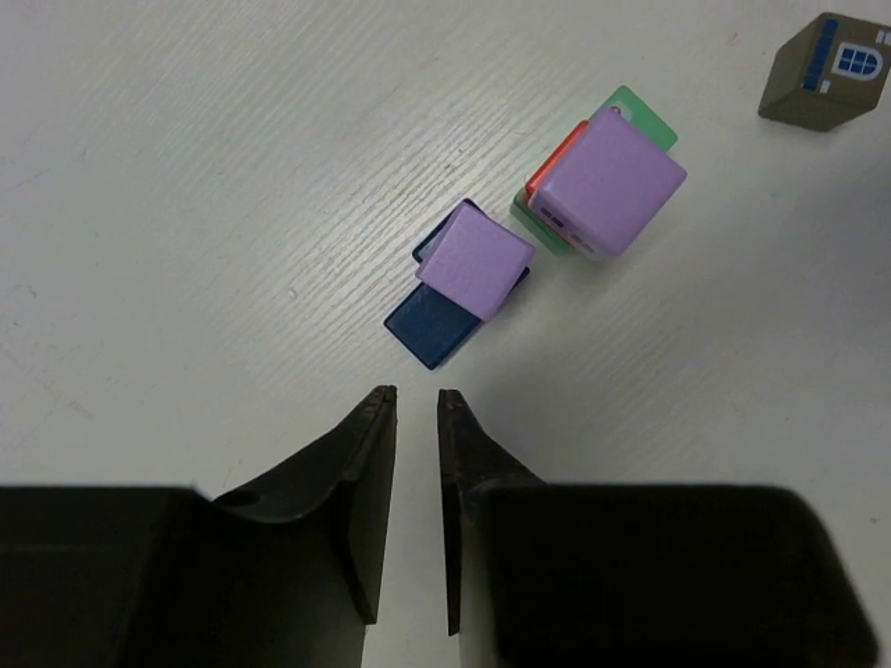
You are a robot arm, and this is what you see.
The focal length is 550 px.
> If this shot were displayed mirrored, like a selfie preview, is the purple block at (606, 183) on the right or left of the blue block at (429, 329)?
left
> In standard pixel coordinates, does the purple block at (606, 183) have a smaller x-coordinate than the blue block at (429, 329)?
no
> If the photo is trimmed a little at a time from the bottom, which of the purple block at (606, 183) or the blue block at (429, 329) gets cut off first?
the blue block
